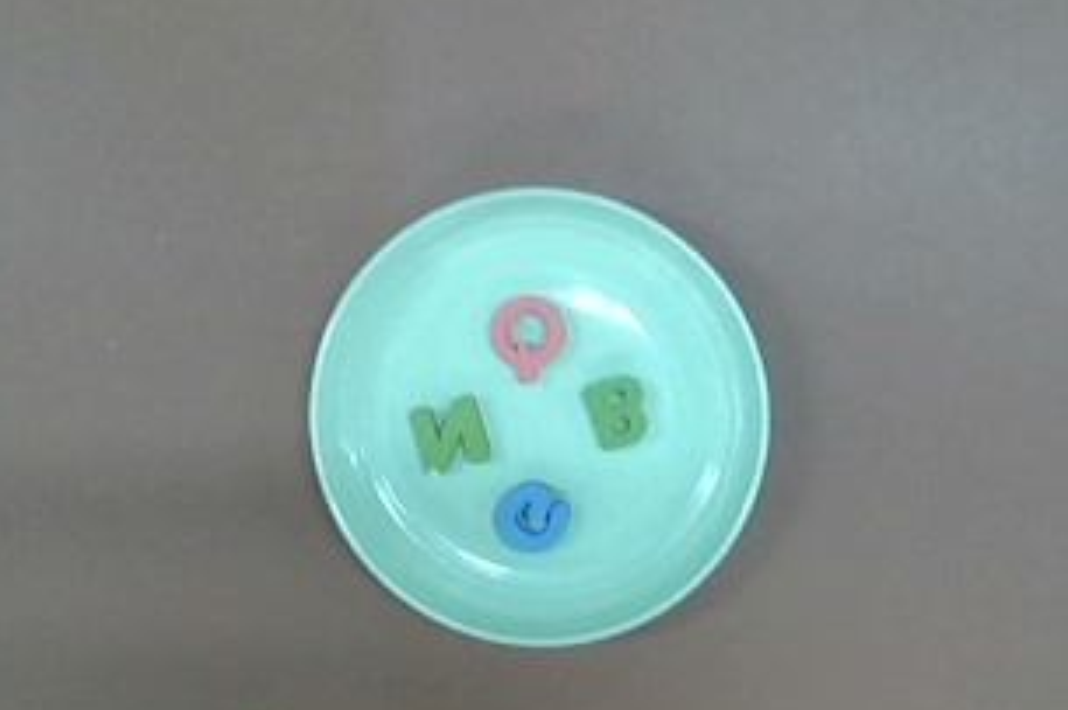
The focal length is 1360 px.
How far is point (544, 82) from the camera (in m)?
0.589
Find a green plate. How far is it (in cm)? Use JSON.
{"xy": [541, 396], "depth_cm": 60.4}
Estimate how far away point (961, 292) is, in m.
0.596
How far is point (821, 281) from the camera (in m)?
0.597
